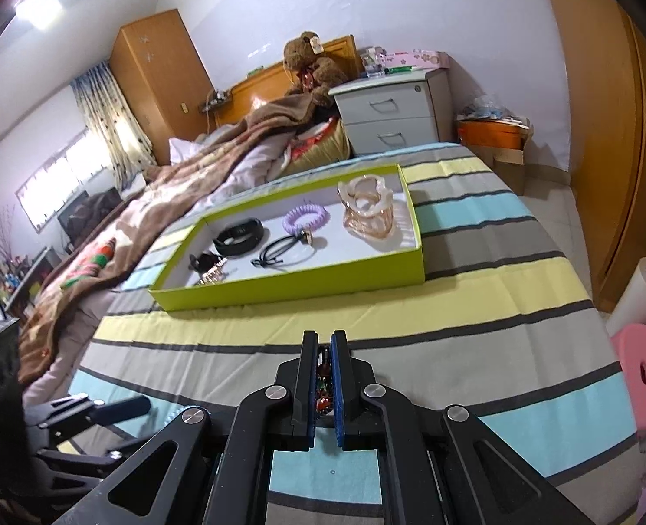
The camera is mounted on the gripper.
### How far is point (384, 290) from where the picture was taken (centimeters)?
The depth is 19.3 centimeters.

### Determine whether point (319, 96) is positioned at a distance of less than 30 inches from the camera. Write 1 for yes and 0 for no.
0

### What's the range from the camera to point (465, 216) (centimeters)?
About 22.2 centimeters from the camera.

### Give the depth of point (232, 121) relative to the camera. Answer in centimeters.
Close to 190.7 centimeters.

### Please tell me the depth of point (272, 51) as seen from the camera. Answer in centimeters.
It's about 137.5 centimeters away.

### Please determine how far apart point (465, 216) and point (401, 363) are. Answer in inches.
roughly 6.1 inches

